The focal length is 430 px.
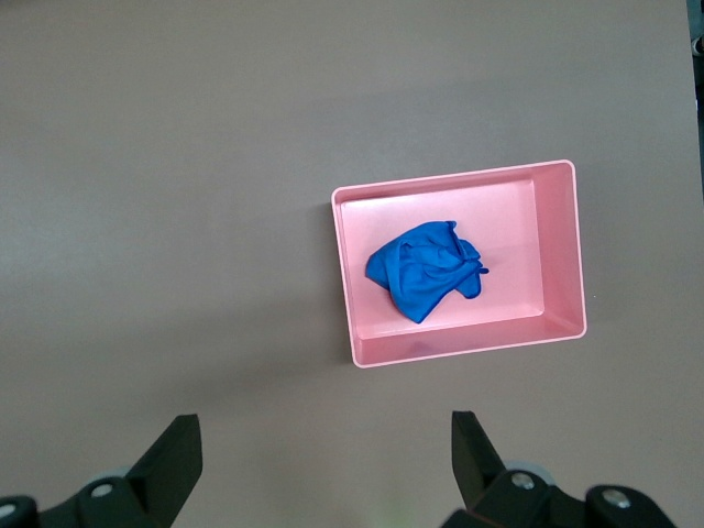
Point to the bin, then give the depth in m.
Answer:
(556, 253), 0.630 m

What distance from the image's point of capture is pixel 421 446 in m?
0.695

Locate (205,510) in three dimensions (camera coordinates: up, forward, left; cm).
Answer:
(-40.5, 69.6, 24.7)

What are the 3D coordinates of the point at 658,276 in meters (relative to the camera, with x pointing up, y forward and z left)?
(-0.017, 0.676, -0.487)

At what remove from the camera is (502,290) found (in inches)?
26.44

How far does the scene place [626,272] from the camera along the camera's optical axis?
674 millimetres

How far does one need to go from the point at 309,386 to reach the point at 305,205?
11.29 inches

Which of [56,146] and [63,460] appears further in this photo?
[63,460]

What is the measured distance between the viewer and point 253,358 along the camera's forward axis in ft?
2.204

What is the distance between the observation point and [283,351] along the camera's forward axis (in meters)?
0.672

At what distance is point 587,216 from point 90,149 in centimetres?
76.7

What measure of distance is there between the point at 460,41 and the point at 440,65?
0.046m

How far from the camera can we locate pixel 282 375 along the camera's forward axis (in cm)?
67.6

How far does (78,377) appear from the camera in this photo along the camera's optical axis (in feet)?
2.189

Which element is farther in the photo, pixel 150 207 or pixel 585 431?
pixel 585 431

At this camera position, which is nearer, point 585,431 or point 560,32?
point 560,32

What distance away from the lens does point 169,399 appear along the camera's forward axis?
0.675 meters

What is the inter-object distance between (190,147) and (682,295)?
80.8 cm
